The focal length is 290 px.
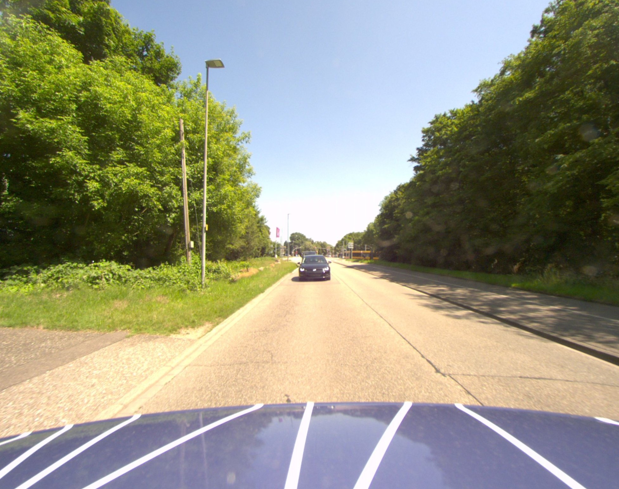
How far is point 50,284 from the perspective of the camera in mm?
7373

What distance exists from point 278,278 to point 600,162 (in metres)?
15.8

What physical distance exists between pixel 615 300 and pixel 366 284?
953cm

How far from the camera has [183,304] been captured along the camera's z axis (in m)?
7.90

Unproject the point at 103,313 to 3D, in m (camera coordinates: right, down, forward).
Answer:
(-4.73, 1.58, 6.58)

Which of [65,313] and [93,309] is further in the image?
[93,309]

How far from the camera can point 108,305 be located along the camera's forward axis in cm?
691

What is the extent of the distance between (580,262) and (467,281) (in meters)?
6.44

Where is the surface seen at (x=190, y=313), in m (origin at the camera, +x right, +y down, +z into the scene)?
(-3.03, 1.75, 7.27)

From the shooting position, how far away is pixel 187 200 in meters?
12.2

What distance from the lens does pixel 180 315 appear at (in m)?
6.90

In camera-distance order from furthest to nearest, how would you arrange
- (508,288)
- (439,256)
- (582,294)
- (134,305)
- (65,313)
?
(439,256)
(508,288)
(582,294)
(134,305)
(65,313)

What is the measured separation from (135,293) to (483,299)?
38.9 feet

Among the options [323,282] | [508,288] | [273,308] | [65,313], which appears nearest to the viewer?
[65,313]

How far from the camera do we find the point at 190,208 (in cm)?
1252

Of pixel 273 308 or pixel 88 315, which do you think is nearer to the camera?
pixel 88 315

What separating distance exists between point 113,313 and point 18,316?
1643mm

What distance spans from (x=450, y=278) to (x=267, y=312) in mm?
15176

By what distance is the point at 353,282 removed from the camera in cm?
1674

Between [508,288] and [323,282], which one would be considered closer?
[508,288]

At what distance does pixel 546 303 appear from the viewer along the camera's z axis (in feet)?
33.2

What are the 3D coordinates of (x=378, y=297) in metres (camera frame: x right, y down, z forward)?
(2.73, 2.11, 11.34)

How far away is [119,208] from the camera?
33.2ft
